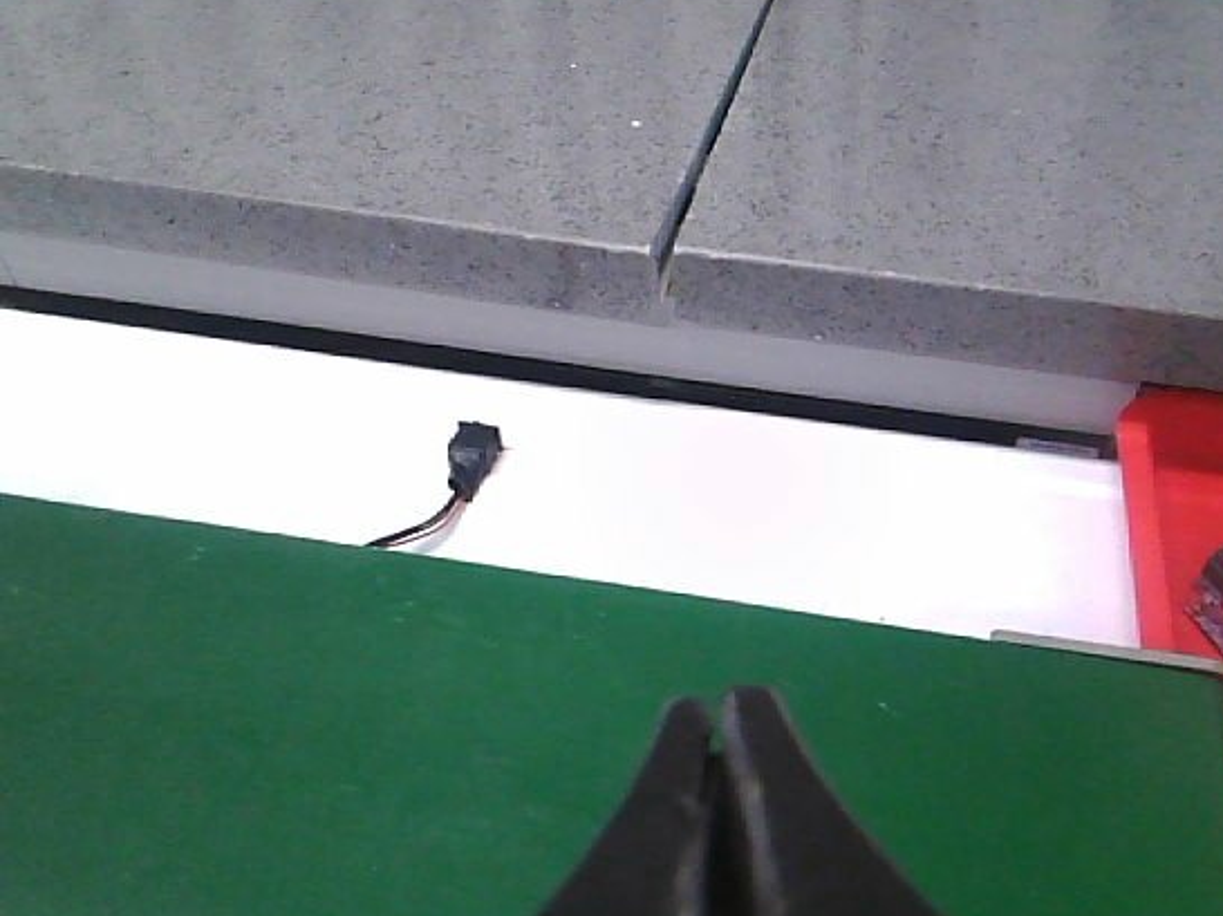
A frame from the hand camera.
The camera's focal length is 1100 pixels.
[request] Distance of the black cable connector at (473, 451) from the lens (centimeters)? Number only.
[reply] 51.1
